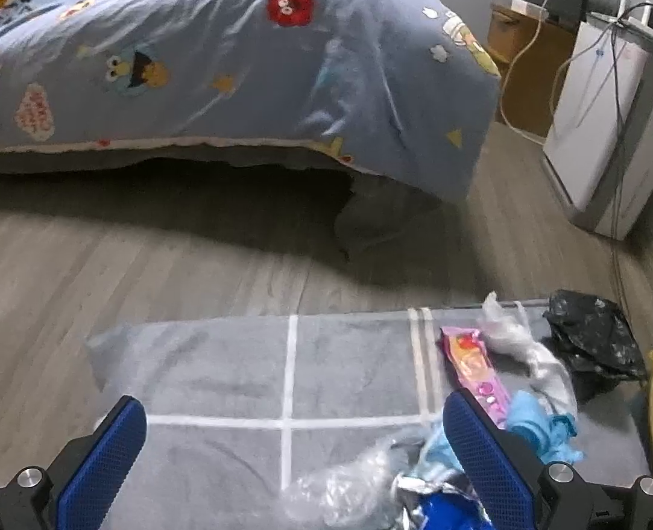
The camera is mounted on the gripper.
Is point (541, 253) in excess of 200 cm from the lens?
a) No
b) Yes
a
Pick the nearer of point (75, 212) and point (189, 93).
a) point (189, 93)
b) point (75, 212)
a
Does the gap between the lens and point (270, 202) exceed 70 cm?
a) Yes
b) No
a
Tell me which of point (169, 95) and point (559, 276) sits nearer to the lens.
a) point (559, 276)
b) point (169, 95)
b
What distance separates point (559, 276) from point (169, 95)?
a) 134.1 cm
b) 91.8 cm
b
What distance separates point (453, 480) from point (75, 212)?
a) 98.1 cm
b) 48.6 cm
a
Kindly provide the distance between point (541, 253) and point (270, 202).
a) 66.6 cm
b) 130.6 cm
a
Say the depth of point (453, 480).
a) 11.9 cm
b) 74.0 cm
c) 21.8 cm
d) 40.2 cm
c
